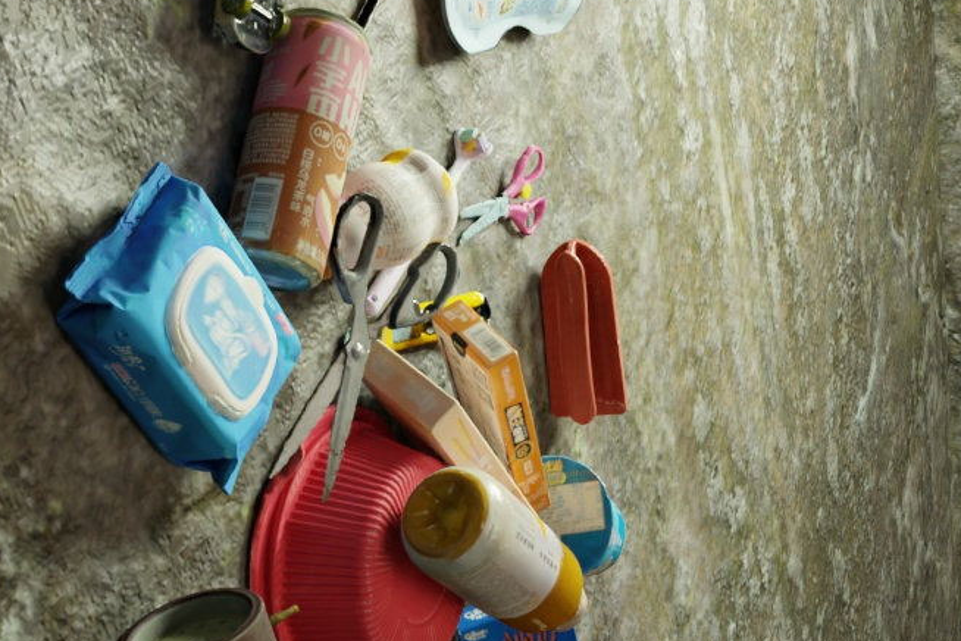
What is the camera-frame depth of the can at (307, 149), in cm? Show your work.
Opposite edges: (326, 10), (268, 285)
True size parallel to the image plane ~ 15.3 cm
Size in the image = sqrt((326 - 268)**2 + (285 - 10)**2) = 281 px
Focal length ~ 1350 px
Depth = focal length * true size / size in the image = 1350 * 15.3 / 281 = 73.5 cm
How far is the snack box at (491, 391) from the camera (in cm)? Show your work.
Opposite edges: (464, 303), (530, 504)
True size parallel to the image plane ~ 14.5 cm
Size in the image = sqrt((530 - 464)**2 + (504 - 303)**2) = 212 px
Depth = focal length * true size / size in the image = 1350 * 14.5 / 212 = 92.3 cm
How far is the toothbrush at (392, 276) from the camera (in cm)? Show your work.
Opposite edges: (459, 127), (372, 313)
True size parallel to the image plane ~ 13.7 cm
Size in the image = sqrt((459 - 372)**2 + (313 - 127)**2) = 205 px
Depth = focal length * true size / size in the image = 1350 * 13.7 / 205 = 90.2 cm
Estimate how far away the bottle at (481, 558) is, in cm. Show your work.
Opposite edges: (408, 496), (582, 612)
True size parallel to the image plane ~ 12.9 cm
Size in the image = sqrt((582 - 408)**2 + (612 - 496)**2) = 209 px
Depth = focal length * true size / size in the image = 1350 * 12.9 / 209 = 83.3 cm
